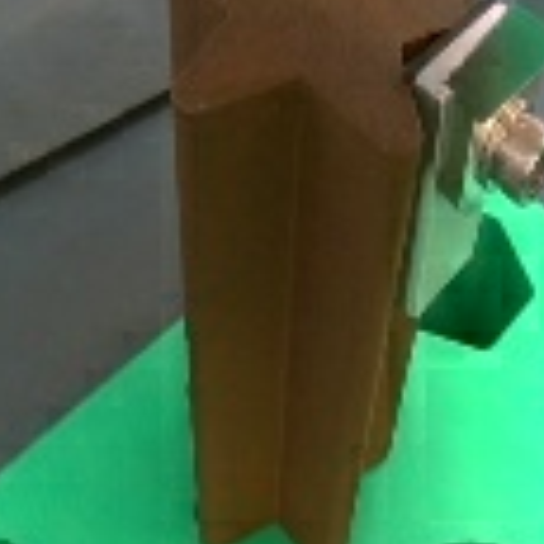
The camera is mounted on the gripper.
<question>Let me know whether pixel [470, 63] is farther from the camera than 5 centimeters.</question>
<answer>Yes.</answer>
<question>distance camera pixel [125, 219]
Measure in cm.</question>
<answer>31.4 centimeters.</answer>
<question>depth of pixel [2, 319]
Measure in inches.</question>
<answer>11.0 inches.</answer>
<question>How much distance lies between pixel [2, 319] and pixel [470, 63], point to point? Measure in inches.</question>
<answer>8.5 inches.</answer>
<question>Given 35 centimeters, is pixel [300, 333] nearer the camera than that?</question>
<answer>Yes.</answer>
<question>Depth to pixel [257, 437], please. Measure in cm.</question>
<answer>15.9 centimeters.</answer>
